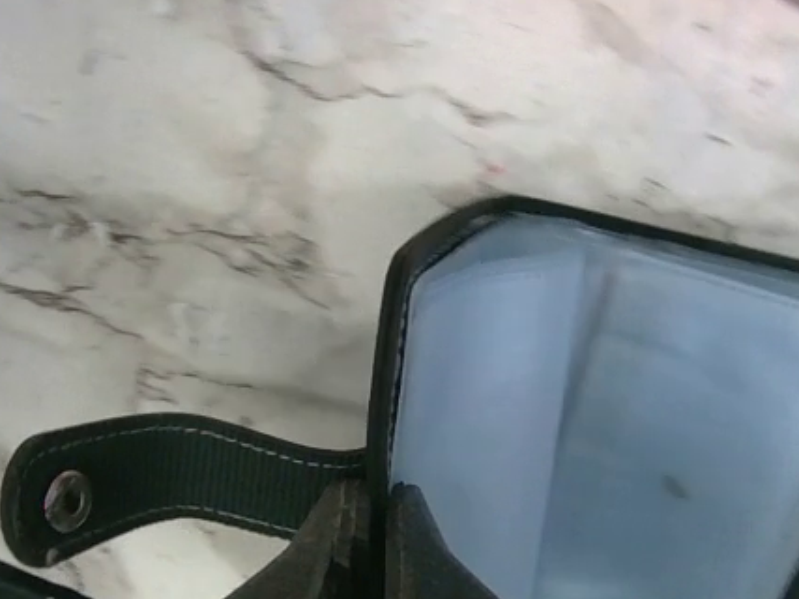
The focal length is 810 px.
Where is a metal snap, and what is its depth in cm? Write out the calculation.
Position in the image: (66, 500)
Endpoints: (67, 470), (67, 532)
Apparent size = 532 - 470 = 62 px
Real size ~ 1.0 cm
Depth = focal length * real size / apparent size = 810 * 1.0 / 62 = 13.1 cm
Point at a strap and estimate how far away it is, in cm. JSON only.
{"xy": [128, 472], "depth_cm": 14.4}
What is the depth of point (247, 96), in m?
0.165
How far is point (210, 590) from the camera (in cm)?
21.7
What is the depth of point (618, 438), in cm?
19.1
